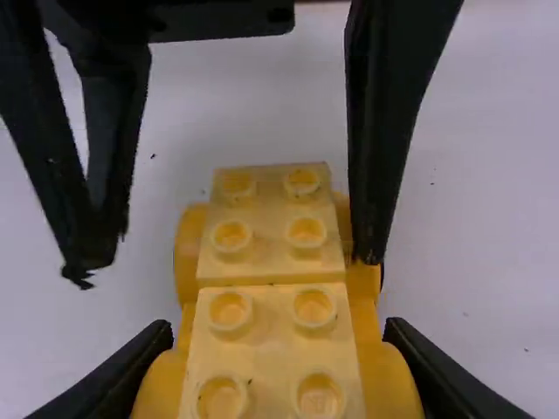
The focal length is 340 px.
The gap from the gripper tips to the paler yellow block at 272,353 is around 1.2 inches.
